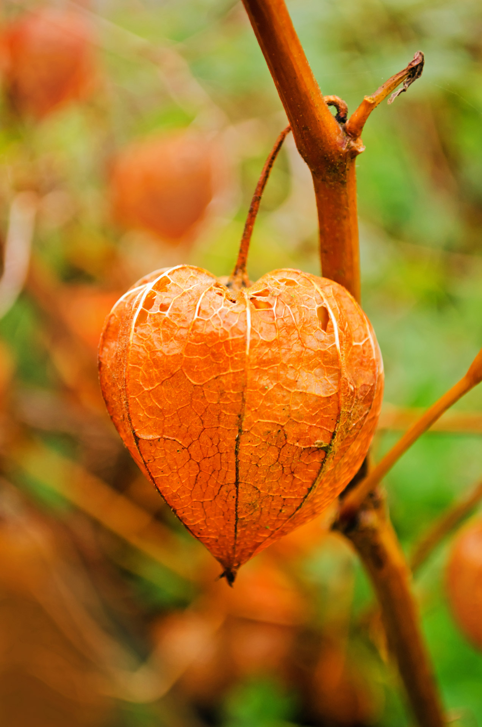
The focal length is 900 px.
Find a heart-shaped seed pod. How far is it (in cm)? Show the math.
Pixel: (241, 395)
Opposite edges: (204, 272), (281, 534)
Span in the image = √((281 − 204)² + (534 − 272)²) = 273 px
True span ≈ 4.2 cm
Depth = focal length × true span ÷ span in the image = 900 × 4.2 ÷ 273 = 13.8 cm
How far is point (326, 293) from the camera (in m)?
0.141
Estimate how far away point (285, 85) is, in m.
0.130
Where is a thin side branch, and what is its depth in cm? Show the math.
Pixel: (384, 93)
Opposite edges: (346, 131), (423, 57)
Span in the image = √((423 − 346)² + (131 − 57)²) = 107 px
True span ≈ 1.6 cm
Depth = focal length × true span ÷ span in the image = 900 × 1.6 ÷ 107 = 13.5 cm
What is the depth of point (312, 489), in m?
0.144
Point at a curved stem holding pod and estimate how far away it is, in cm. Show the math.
Pixel: (251, 217)
Opposite edges: (233, 288), (286, 127)
Span in the image = √((286 − 233)² + (288 − 127)²) = 169 px
True span ≈ 2.8 cm
Depth = focal length × true span ÷ span in the image = 900 × 2.8 ÷ 169 = 14.9 cm
